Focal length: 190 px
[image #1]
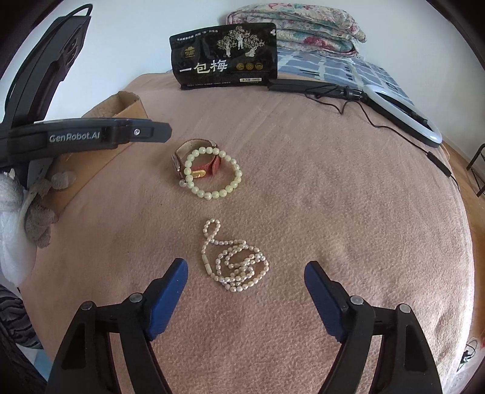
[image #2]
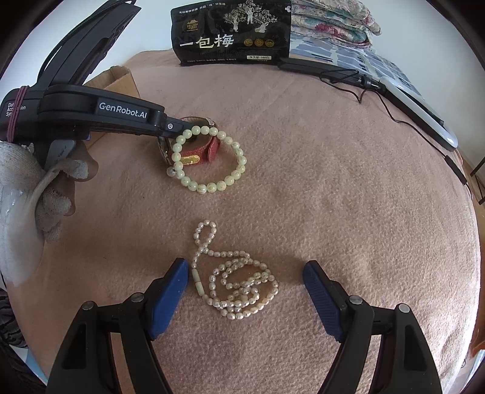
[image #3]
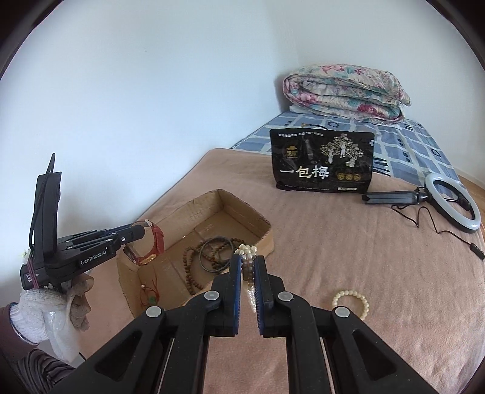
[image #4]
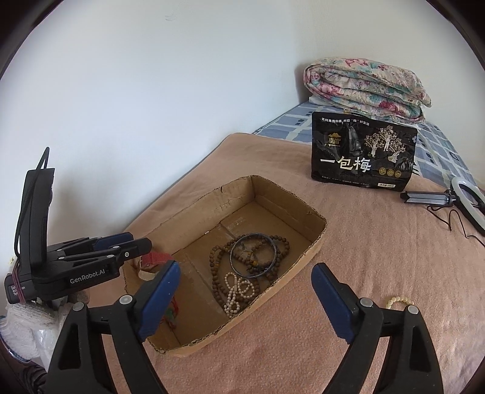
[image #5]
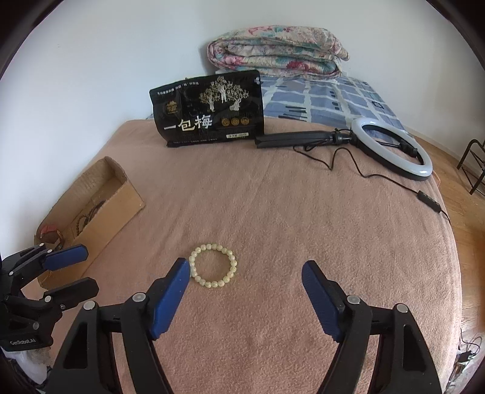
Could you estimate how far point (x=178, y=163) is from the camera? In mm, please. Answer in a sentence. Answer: I'd say 357mm.
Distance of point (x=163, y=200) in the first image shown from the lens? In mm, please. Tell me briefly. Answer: Estimated at 188mm.
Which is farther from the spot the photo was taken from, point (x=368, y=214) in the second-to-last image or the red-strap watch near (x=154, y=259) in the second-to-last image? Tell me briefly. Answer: Looks like point (x=368, y=214) in the second-to-last image.
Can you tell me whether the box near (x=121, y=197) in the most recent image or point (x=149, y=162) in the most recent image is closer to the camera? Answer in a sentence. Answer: The box near (x=121, y=197) in the most recent image sits closer.
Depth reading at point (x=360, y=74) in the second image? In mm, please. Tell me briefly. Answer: 235mm, roughly.
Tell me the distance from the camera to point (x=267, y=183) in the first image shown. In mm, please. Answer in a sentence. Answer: I'd estimate 191mm.
